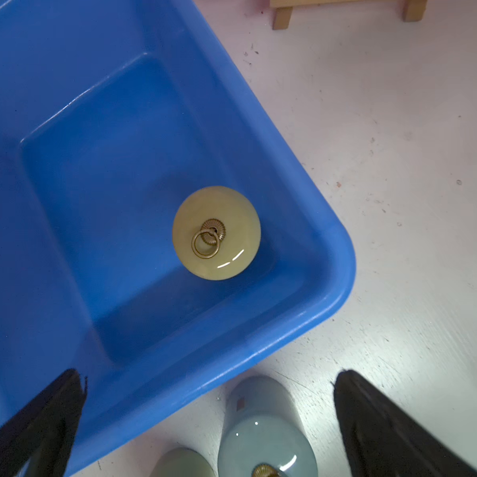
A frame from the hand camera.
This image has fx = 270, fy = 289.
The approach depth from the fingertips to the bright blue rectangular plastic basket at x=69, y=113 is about 35 cm.
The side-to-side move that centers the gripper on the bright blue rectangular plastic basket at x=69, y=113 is 19 cm left.
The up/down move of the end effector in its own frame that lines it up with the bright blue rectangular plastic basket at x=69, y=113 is 6 cm up.
